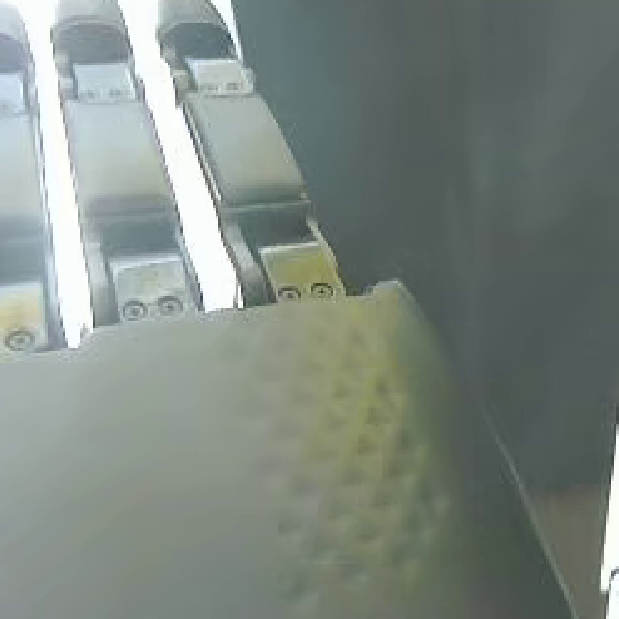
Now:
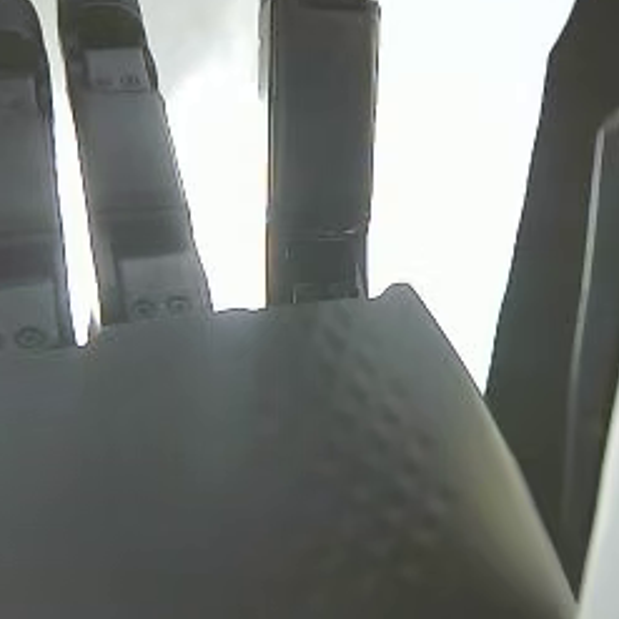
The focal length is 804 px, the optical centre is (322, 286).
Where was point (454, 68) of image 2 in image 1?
out of view
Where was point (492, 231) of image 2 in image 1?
out of view
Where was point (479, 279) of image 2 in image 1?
out of view
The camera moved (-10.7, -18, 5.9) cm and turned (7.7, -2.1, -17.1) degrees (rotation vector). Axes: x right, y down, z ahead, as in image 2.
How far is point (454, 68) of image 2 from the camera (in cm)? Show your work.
Match in image 1: out of view, so can't triangulate
Estimated depth ≈ 41.2 cm
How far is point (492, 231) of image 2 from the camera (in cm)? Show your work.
Match in image 1: out of view, so can't triangulate
Estimated depth ≈ 48.0 cm
